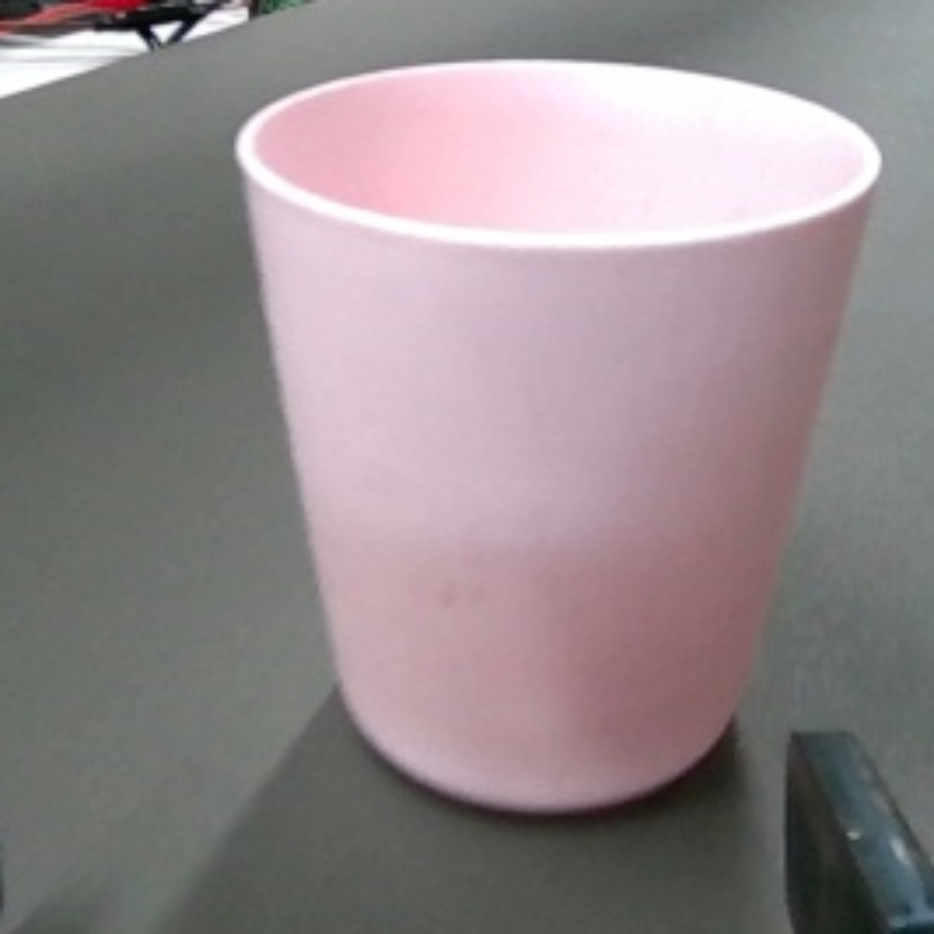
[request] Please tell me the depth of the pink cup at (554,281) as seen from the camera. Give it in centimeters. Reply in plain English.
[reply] Relative to the camera, the pink cup at (554,281) sits at a depth of 13 centimeters.
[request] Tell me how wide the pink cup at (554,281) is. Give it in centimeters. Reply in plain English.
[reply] For the pink cup at (554,281), the width is 6 centimeters.
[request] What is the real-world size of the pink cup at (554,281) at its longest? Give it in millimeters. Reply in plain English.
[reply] The span of the pink cup at (554,281) along its longest direction is 99 millimeters.
